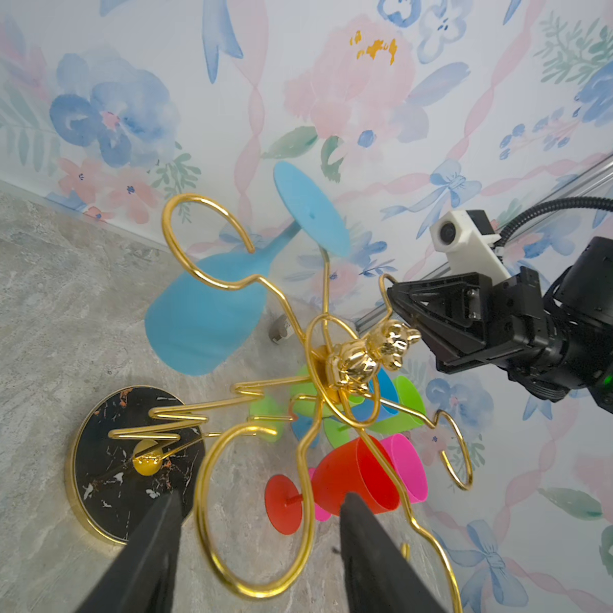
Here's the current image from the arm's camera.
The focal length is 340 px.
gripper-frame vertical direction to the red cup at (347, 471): down
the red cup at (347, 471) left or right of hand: right
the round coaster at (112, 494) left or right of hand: left
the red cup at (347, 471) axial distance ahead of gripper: 22 centimetres
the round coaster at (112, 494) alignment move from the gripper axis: 14 centimetres to the left; 22 centimetres down
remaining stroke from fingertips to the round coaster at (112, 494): 17 centimetres
